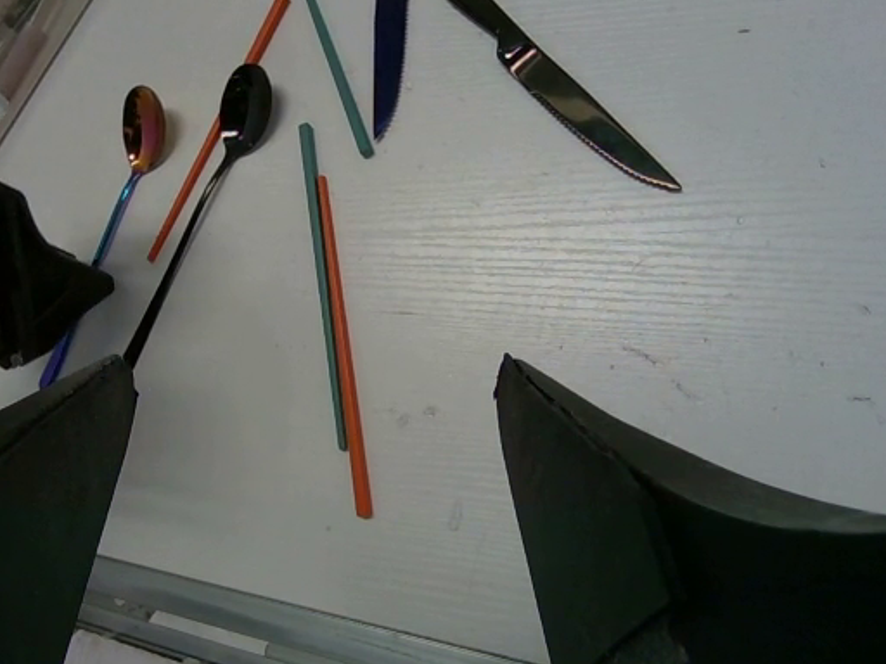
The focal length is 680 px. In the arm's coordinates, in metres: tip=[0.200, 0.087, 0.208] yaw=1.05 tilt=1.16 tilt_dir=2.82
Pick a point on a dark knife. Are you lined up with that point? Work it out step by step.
Dark knife: pixel (547, 83)
Spot straight below the gripper: (496, 420)
Gap right in the image ≈ 0.035 m
Gap up in the image ≈ 0.166 m
Image right, in the arm's axes = (cos(yaw), sin(yaw)) = (cos(1.05), sin(1.05)) = (0.498, 0.867)
Image up, in the arm's axes = (-sin(yaw), cos(yaw)) = (-0.867, 0.498)
Move = gap right × image right + gap up × image up = 0.035 × (0.498, 0.867) + 0.166 × (-0.867, 0.498) = (-0.126, 0.113) m
New position = tip + move = (0.200, 0.087) + (-0.126, 0.113) = (0.074, 0.200) m
Length of the move = √((-0.126)² + 0.113²) = 0.169 m
Lined up (within 0.02 m)? 0.169 ≥ 0.02, so no
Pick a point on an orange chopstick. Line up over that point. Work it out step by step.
Orange chopstick: pixel (279, 6)
Spot straight below the gripper: (496, 420)
Gap right in the image ≈ -0.120 m
Gap up in the image ≈ 0.254 m
Image right, in the arm's axes = (cos(yaw), sin(yaw)) = (cos(1.05), sin(1.05)) = (0.498, 0.867)
Image up, in the arm's axes = (-sin(yaw), cos(yaw)) = (-0.867, 0.498)
Move = gap right × image right + gap up × image up = -0.120 × (0.498, 0.867) + 0.254 × (-0.867, 0.498) = (-0.280, 0.022) m
New position = tip + move = (0.200, 0.087) + (-0.280, 0.022) = (-0.080, 0.109) m
Length of the move = √((-0.280)² + 0.022²) = 0.281 m
Lined up to begin with (within 0.02 m)? 0.281 ≥ 0.02, so no
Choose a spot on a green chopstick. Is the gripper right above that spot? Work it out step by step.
Green chopstick: pixel (364, 140)
Spot straight below the gripper: (496, 420)
Gap right in the image ≈ -0.065 m
Gap up in the image ≈ 0.154 m
Image right, in the arm's axes = (cos(yaw), sin(yaw)) = (cos(1.05), sin(1.05)) = (0.498, 0.867)
Image up, in the arm's axes = (-sin(yaw), cos(yaw)) = (-0.867, 0.498)
Move = gap right × image right + gap up × image up = -0.065 × (0.498, 0.867) + 0.154 × (-0.867, 0.498) = (-0.166, 0.020) m
New position = tip + move = (0.200, 0.087) + (-0.166, 0.020) = (0.034, 0.107) m
Length of the move = √((-0.166)² + 0.020²) = 0.167 m
Lined up (within 0.02 m)? 0.167 ≥ 0.02, so no
